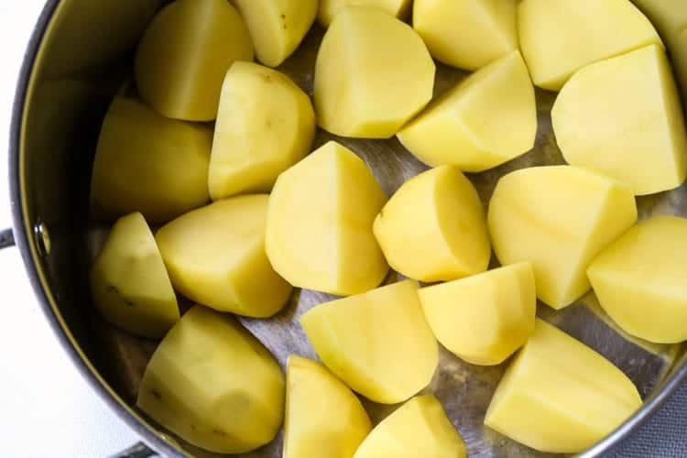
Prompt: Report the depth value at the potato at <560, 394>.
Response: The distance between the lens and the potato at <560, 394> is 369 mm.

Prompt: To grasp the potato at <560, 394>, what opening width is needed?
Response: The true width of the potato at <560, 394> is 39 mm.

